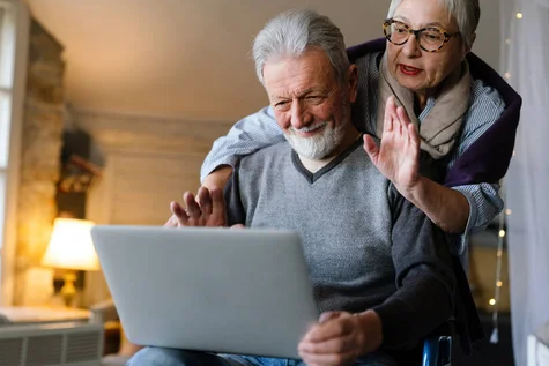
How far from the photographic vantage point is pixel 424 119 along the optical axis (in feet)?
5.64

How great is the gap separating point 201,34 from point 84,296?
197cm

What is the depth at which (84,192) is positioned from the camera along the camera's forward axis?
5.38 meters

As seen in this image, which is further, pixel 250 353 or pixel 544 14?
pixel 544 14

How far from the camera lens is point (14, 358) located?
3.35m

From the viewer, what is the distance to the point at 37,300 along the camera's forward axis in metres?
4.72

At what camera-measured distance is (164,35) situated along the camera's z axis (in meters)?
5.01

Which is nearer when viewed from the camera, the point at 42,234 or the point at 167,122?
the point at 42,234

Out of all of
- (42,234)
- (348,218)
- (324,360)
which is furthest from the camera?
(42,234)

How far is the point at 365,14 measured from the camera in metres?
4.66

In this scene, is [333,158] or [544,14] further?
[544,14]

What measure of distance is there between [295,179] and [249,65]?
3.65m

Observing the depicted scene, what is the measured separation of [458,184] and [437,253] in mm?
168

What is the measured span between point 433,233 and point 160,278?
1.80 ft

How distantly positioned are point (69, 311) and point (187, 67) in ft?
6.08

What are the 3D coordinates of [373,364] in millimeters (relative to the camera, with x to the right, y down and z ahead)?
(174, 318, 1389)

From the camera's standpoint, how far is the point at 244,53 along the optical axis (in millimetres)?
5232

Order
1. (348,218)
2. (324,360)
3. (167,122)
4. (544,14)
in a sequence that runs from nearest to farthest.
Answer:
1. (324,360)
2. (348,218)
3. (544,14)
4. (167,122)

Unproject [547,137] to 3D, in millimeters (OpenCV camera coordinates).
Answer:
(1093, -181, 3153)

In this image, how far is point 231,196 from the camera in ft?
5.76

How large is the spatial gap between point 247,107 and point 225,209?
415cm

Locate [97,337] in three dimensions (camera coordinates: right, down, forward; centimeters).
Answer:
(-84, 73, 376)

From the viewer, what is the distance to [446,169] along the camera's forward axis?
5.60 feet
